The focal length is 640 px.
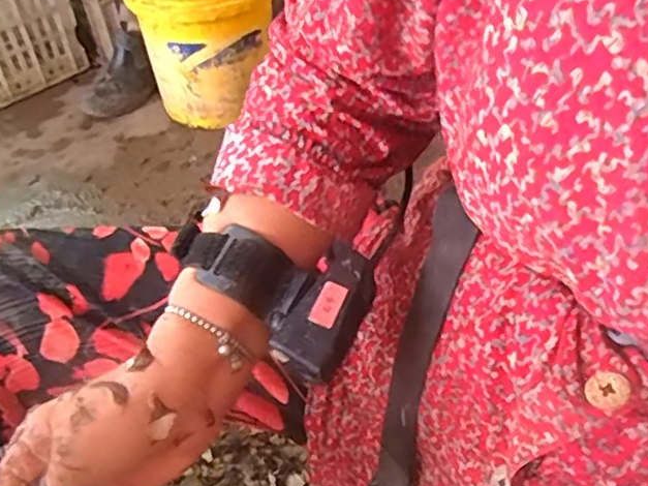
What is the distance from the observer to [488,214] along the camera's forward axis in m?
0.254

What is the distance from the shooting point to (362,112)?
0.342 m

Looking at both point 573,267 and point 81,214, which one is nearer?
point 573,267

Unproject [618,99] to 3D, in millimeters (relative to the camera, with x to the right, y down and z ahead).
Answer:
(86, -41, 191)

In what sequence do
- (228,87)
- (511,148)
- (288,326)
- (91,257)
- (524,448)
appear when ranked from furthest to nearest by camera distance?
(228,87), (91,257), (288,326), (524,448), (511,148)

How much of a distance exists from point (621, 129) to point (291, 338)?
17.5 centimetres

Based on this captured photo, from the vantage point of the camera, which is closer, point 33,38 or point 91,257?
point 91,257

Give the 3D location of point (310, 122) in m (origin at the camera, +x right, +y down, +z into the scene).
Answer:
(-0.007, -0.060, 0.337)

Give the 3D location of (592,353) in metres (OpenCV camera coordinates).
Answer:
(0.115, 0.048, 0.267)

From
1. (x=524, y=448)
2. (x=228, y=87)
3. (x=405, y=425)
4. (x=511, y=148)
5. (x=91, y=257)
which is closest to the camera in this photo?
(x=511, y=148)

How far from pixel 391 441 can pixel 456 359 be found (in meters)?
0.085

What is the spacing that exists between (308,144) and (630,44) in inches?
6.96

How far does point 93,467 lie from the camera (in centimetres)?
27.7

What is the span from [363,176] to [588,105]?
0.548 feet

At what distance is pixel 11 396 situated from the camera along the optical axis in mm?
467

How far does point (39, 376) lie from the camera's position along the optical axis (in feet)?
1.505

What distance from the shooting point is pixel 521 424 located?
0.878 ft

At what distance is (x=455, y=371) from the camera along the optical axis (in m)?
0.318

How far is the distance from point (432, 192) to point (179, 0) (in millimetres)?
890

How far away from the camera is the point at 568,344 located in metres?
0.270

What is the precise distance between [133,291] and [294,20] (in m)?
0.212

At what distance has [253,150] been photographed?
0.337 m

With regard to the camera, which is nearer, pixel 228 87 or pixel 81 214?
pixel 81 214
